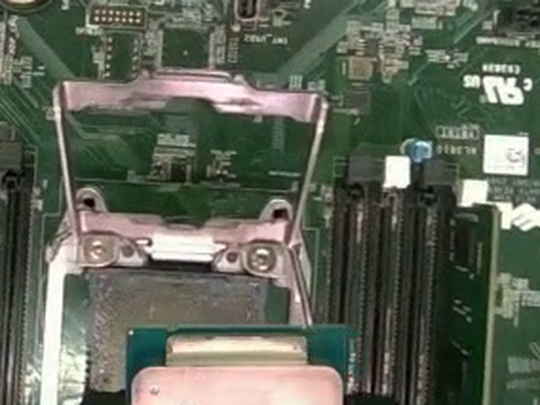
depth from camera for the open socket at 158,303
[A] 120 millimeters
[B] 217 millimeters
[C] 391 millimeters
B
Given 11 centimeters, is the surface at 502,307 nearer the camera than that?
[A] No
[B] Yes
A
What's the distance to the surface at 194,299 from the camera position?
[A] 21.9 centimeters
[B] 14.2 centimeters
A
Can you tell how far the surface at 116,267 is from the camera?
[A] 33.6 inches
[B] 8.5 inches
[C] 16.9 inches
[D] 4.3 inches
B
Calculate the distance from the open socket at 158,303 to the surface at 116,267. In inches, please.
0.6 inches
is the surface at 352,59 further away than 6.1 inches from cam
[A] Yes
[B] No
A
